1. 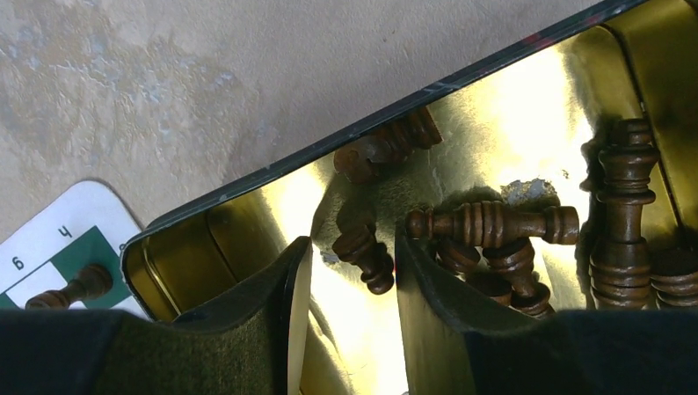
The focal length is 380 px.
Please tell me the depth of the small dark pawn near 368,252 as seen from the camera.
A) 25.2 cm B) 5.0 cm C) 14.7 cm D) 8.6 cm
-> C)
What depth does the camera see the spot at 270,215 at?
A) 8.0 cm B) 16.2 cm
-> B)
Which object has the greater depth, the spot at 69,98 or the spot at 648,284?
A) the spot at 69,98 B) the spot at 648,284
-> A)
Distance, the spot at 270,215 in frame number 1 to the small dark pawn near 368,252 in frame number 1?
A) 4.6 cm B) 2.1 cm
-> A)
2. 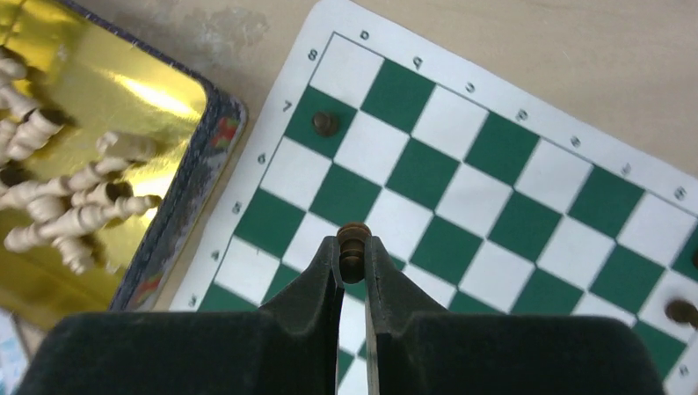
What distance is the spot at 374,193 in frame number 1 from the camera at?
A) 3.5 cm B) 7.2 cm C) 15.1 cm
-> C)
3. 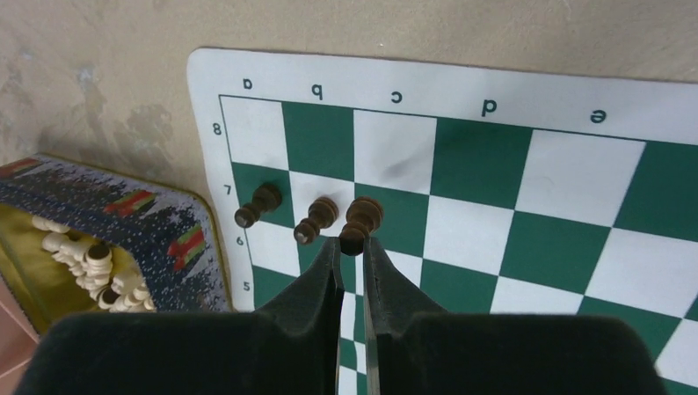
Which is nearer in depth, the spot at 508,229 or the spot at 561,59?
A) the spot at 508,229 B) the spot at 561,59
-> B)
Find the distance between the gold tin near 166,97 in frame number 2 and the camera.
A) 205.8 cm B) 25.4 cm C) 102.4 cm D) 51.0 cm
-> B)
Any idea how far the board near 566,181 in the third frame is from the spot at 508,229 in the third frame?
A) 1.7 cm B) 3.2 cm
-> B)
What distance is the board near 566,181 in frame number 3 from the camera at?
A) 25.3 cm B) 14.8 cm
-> B)
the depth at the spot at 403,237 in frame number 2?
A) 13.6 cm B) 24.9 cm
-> B)
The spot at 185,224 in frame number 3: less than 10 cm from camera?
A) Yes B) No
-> B)
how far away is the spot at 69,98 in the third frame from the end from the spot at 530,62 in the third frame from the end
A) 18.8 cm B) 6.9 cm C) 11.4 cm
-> A)
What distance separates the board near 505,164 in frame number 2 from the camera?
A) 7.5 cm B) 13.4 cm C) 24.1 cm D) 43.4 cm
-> C)
